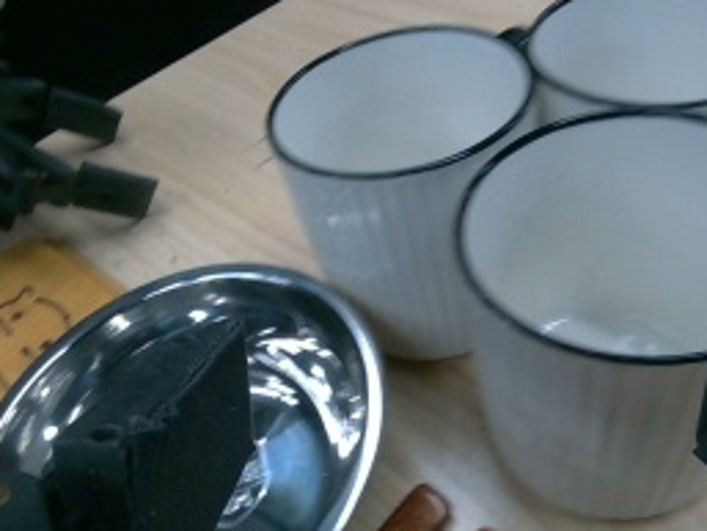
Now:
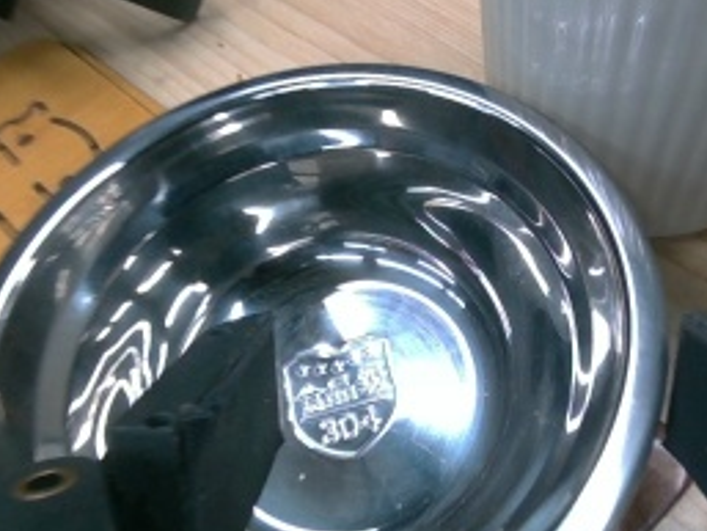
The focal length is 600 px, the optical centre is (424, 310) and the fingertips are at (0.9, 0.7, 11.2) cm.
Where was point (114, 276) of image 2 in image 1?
[67, 419]
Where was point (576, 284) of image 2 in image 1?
[352, 390]
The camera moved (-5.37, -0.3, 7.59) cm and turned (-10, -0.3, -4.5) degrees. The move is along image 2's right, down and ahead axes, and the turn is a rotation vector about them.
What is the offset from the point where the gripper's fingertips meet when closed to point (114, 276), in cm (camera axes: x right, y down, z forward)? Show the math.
Same point in image 1: (67, 419)
Lens distortion: small
Without the rotation = (67, 419) rotated by (10, 0.3, 4.5) degrees = (72, 285)
Disparity in x = 72 - 114 = -42 px
Pixels from centre = 72 - 424 = -352 px
Depth = (focal length × move right - pixels from centre × move ahead) / disparity = (600 × (-5.37) - (-352) × 7.59) / (-42) = (-3222 - (-2671.68)) / (-42) = -550.32 / (-42) = 13.1 cm
Right of the camera = (x - centre x) × depth / focal length = (114 - 424) × 13.1 / 600 = -6.8 cm
Down from the camera = (y - centre y) × depth / focal length = (276 - 310) × 13.1 / 600 = -0.7 cm
Offset = (right, down, depth) - fingertips = (-6.8, -0.7, 13.1) - (0.9, 0.7, 11.2) = (-7.7, -1.4, 1.9) cm
Is that point where the fingertips would close? no
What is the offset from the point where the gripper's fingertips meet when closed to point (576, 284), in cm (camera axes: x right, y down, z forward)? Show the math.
Same point in image 1: (352, 390)
Lens distortion: small
Without the rotation = (352, 390) rotated by (10, 0.3, 4.5) degrees = (354, 279)
Disparity in x = 354 - 576 = -222 px
Pixels from centre = 354 - 424 = -70 px
Depth = (focal length × move right - pixels from centre × move ahead) / disparity = (600 × (-5.37) - (-70) × 7.59) / (-222) = (-3222 - (-531.3)) / (-222) = -2690.7 / (-222) = 12.1 cm
Right of the camera = (x - centre x) × depth / focal length = (576 - 424) × 12.1 / 600 = 3.1 cm
Down from the camera = (y - centre y) × depth / focal length = (284 - 310) × 12.1 / 600 = -0.5 cm
Offset = (right, down, depth) - fingertips = (3.1, -0.5, 12.1) - (0.9, 0.7, 11.2) = (2.2, -1.2, 0.9) cm
Is that point where the fingertips would close? maybe
